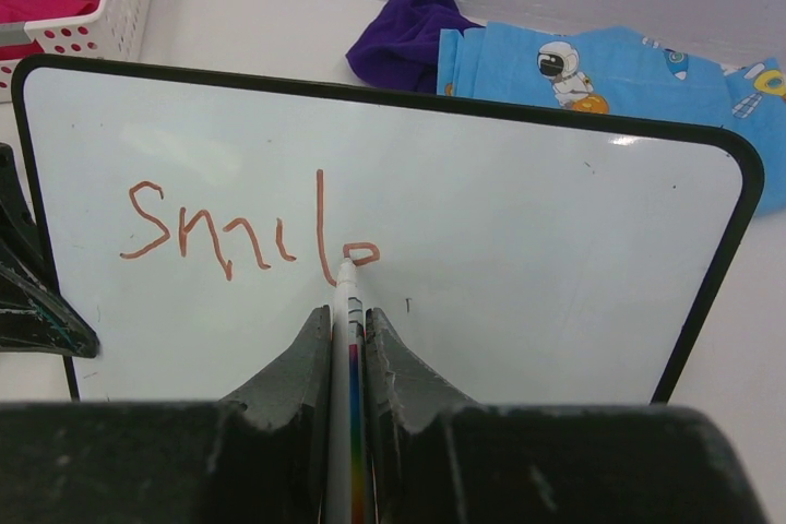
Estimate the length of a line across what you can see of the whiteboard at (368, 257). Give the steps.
Real size ≈ 29.6 cm
Endpoints: (40, 224), (715, 292)
Apparent size = √((715 − 40)² + (292 − 224)²) = 678 px
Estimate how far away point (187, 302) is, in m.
0.23
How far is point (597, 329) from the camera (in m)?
0.18
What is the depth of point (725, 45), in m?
0.47
